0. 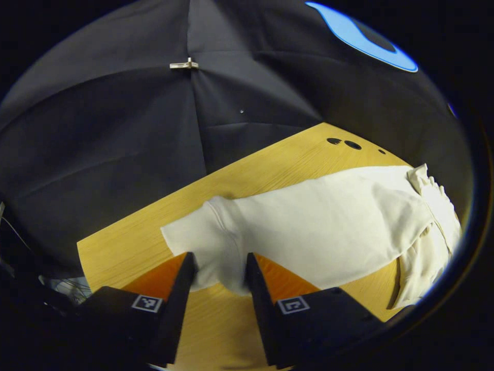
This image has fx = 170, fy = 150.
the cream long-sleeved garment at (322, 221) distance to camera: 18.8cm.
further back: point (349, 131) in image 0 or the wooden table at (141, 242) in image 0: Point (349, 131) in image 0.
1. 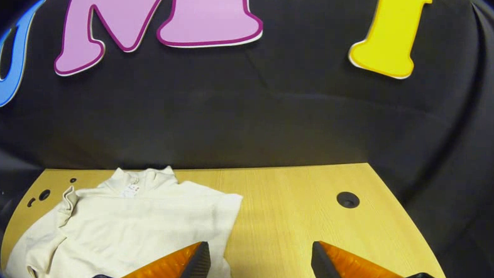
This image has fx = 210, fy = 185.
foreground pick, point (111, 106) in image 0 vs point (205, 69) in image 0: Point (111, 106) in image 0.
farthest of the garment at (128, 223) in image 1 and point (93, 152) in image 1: Point (93, 152) in image 1.
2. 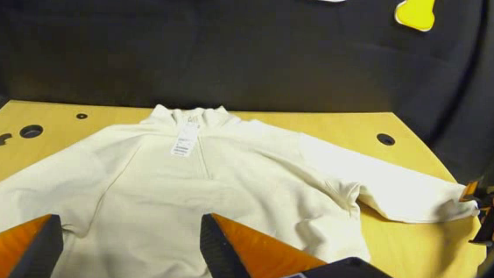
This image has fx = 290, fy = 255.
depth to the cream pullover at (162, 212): 37.5cm.
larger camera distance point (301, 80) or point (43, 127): Point (301, 80).
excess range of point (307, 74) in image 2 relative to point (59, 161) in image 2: 18.6cm.
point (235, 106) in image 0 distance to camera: 50.9cm.
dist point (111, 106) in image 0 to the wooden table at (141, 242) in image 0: 46.8cm.
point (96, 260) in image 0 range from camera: 12.0cm.
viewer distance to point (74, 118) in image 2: 51.7cm.
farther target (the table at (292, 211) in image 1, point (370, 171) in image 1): Point (370, 171) in image 1.
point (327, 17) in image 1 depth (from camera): 24.8cm.
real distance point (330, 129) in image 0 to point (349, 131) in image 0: 7.9cm.
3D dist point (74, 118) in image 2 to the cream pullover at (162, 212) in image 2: 33.4cm.
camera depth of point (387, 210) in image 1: 32.8cm.
